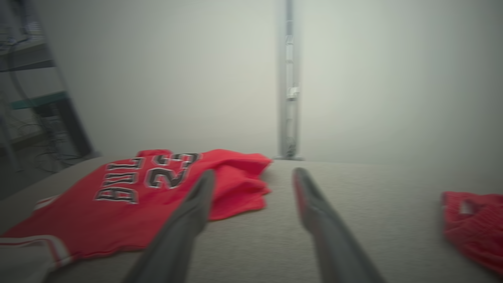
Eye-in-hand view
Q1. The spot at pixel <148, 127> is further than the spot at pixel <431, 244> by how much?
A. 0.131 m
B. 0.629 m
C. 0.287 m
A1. B

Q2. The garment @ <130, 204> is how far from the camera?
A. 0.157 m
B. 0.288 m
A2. B

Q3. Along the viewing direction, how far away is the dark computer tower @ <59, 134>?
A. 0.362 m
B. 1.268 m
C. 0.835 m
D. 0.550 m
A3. B

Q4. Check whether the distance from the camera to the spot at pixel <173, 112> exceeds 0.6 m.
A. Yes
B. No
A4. A

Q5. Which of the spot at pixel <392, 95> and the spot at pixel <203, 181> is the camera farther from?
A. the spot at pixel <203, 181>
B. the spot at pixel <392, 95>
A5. B

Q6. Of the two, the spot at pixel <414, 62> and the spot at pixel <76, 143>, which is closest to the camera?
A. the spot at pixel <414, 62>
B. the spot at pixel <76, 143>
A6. A

